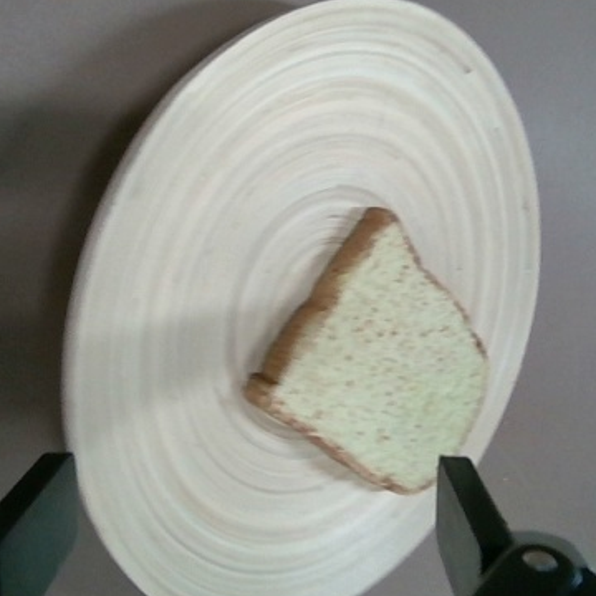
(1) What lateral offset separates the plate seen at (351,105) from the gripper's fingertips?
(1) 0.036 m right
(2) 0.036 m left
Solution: (1) 0.036 m right
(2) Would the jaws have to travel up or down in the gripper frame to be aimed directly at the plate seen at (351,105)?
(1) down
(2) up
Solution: (2) up
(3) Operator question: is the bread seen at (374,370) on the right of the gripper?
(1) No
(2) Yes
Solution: (2) Yes
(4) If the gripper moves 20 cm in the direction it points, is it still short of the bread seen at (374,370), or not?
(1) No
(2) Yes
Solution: (1) No
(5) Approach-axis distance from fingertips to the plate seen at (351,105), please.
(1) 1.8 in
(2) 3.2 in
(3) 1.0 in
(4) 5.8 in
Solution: (4) 5.8 in
